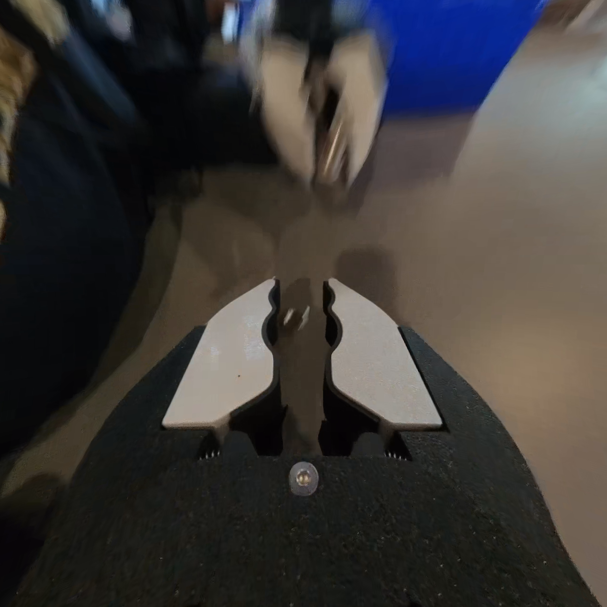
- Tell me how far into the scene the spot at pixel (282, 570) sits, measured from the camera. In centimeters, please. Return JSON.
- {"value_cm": 3.8}
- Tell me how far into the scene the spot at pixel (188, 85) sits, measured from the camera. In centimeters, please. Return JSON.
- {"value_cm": 25.4}
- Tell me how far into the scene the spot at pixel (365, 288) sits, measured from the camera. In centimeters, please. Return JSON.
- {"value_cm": 19.5}
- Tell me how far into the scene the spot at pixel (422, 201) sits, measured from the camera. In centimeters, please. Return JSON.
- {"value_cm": 23.5}
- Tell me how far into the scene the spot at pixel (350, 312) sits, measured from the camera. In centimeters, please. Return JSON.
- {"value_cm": 10.0}
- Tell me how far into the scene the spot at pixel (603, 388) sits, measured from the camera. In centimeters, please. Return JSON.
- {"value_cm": 15.5}
